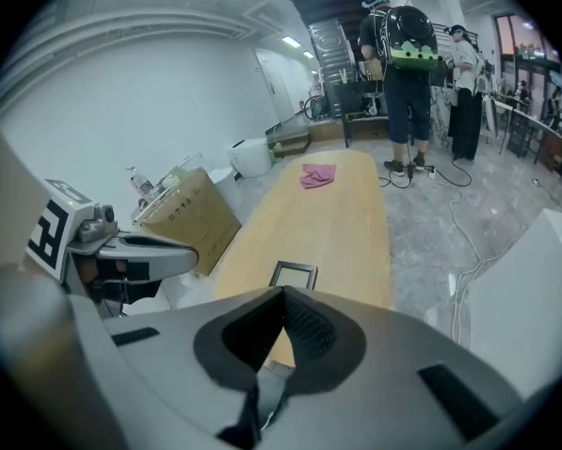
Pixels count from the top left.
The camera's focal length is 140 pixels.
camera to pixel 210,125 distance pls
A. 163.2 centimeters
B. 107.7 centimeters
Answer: A
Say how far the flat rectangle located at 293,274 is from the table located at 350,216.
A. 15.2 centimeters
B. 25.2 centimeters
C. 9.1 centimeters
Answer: B
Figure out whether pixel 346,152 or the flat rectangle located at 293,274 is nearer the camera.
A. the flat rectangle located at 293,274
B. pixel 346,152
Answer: A
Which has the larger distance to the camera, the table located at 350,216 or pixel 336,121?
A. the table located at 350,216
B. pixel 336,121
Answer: B
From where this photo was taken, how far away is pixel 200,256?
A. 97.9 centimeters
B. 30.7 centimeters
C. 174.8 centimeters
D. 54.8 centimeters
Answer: A
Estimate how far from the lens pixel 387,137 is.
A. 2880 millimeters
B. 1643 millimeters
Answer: B
